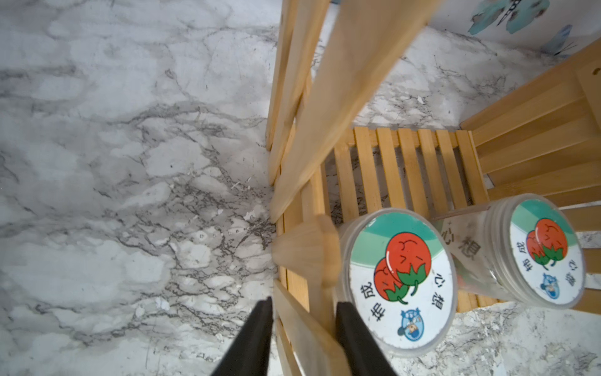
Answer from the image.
Input: Does the hand's line of travel pass the cup lid at (401, 268) at a distance of 2.6 cm or less? Reply YES or NO.
Output: NO.
Input: If I'm looking through this camera, how far away is the cup lid at (401, 268)? Use cm. A rough figure will do. Tell me briefly.
Output: Roughly 13 cm.
